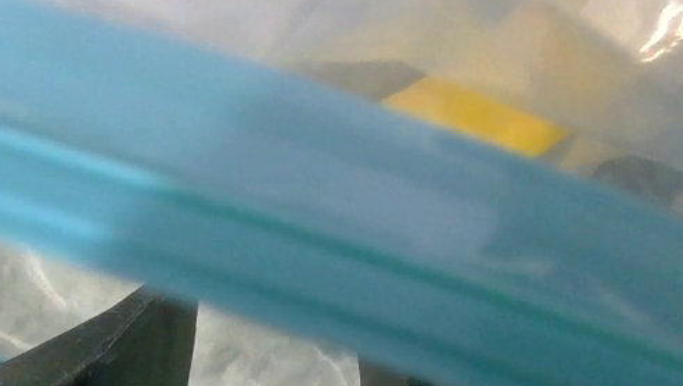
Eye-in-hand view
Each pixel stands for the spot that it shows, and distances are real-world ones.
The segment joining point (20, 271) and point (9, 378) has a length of 98 millimeters.
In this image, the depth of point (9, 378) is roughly 74 millimeters.
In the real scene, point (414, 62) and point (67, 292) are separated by 119 millimeters, point to point.
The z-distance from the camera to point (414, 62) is 172 millimeters.
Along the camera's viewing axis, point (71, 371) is 78 millimeters out.
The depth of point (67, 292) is 166 millimeters.
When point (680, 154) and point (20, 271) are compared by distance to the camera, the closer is point (20, 271).
